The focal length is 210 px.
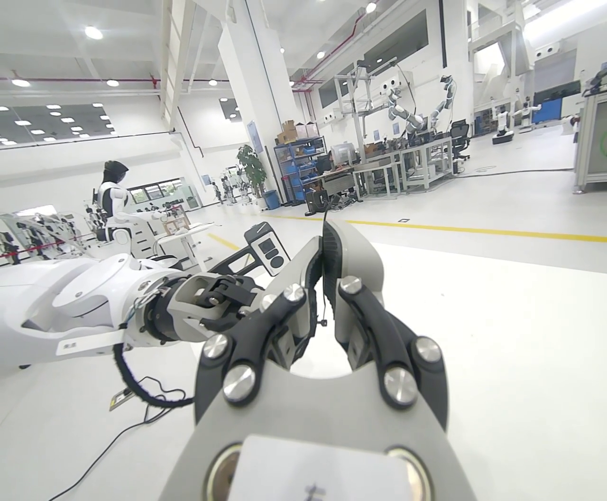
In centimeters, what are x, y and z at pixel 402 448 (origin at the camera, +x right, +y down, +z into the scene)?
(1.9, 4.9, 4.9)

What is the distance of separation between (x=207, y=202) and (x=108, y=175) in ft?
15.304

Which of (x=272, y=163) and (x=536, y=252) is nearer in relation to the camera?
(x=536, y=252)

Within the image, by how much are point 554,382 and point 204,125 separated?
26.660ft

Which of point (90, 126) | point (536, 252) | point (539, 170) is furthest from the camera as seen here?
point (90, 126)

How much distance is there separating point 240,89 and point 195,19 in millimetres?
1757

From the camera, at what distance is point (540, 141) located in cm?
464.4

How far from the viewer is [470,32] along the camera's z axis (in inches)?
193.77

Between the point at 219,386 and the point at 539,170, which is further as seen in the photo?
the point at 539,170

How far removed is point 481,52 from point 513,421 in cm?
742.3

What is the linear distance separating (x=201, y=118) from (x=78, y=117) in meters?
2.820

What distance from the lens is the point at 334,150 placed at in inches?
165.94

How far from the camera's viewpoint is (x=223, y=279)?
0.179m

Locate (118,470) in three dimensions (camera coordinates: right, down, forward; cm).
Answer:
(-84.6, 98.3, 86.6)

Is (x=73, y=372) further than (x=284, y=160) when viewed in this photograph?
No

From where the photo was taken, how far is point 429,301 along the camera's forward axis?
420 millimetres

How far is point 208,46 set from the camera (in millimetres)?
5063

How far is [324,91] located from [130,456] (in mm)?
7631

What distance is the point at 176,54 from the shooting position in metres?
4.851

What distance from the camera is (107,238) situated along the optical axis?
2194 millimetres

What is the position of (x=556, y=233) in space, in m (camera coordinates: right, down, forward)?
(1.861, -0.011, 1.673)

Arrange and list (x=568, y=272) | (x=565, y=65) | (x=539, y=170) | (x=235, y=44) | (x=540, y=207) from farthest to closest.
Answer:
(x=565, y=65) → (x=235, y=44) → (x=539, y=170) → (x=540, y=207) → (x=568, y=272)

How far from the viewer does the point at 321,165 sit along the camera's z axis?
4.458m
